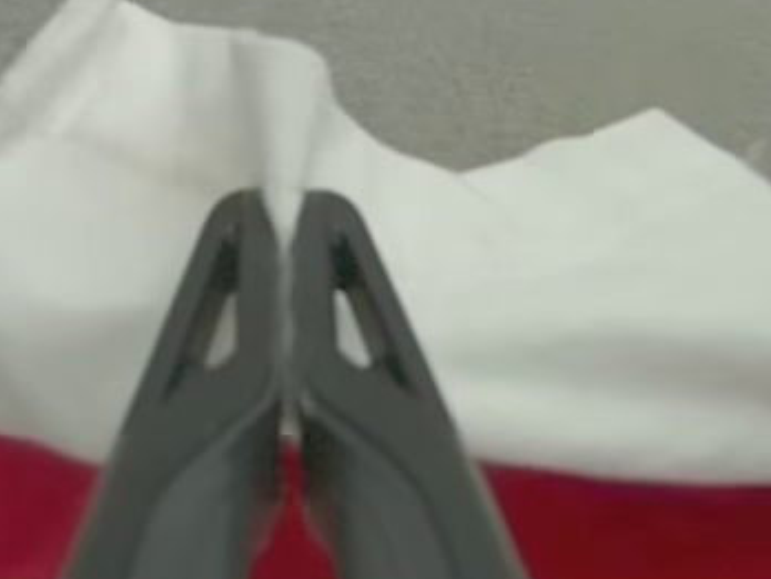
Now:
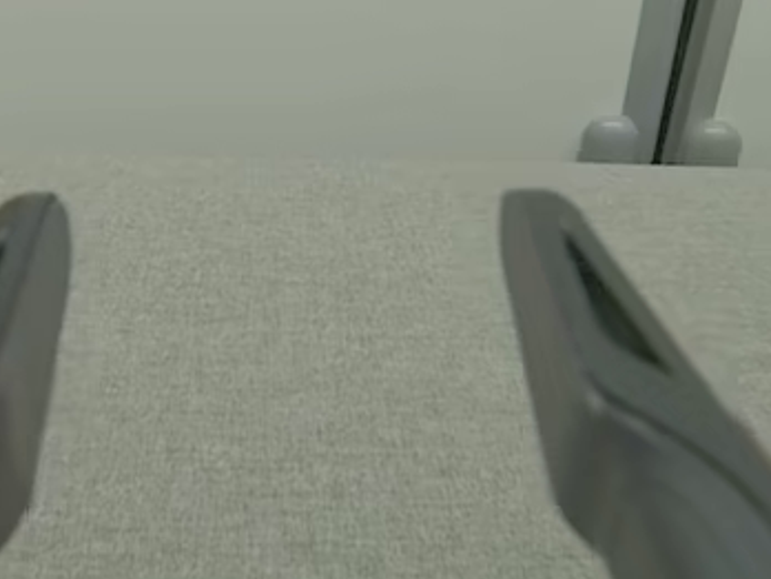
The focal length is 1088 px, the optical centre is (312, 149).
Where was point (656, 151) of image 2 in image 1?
out of view
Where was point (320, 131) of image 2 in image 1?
out of view
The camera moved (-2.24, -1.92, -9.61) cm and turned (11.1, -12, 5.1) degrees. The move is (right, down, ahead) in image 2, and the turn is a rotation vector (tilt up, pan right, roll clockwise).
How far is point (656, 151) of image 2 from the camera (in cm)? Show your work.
In image 1: out of view, so can't triangulate
Depth: about 82.4 cm
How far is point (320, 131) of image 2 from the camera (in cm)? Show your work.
In image 1: out of view, so can't triangulate
Depth: about 79.9 cm
